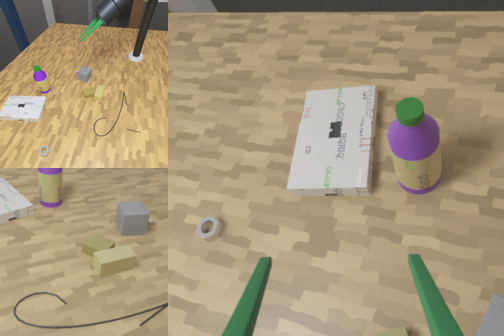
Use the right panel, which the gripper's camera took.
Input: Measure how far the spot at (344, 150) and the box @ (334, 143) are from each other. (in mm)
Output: approximately 22 mm
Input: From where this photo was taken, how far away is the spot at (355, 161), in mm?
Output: approximately 520 mm
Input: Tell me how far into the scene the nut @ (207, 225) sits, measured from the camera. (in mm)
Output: approximately 552 mm
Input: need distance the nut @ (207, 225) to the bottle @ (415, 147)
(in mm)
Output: approximately 331 mm
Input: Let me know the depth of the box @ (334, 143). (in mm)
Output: approximately 545 mm
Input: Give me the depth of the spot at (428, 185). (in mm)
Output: approximately 477 mm
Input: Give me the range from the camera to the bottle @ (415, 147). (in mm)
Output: approximately 408 mm
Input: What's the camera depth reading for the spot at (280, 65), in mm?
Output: approximately 703 mm
